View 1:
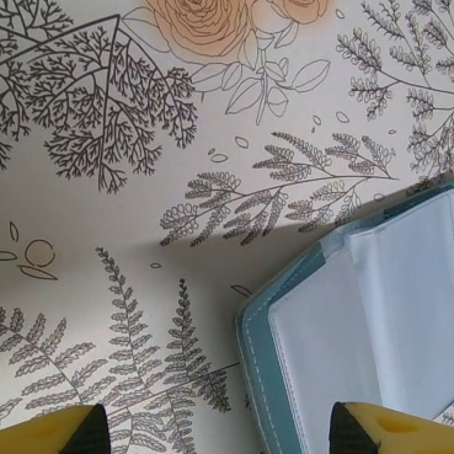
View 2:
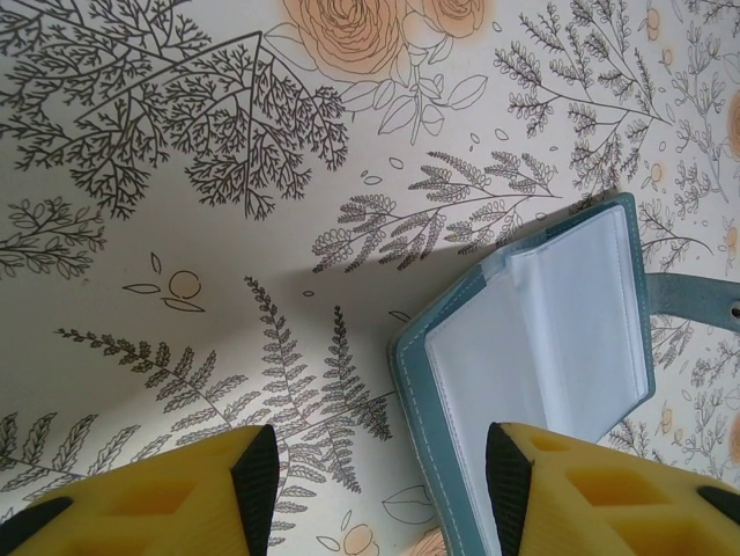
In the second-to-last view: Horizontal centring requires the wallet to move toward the left.
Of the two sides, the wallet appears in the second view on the right.
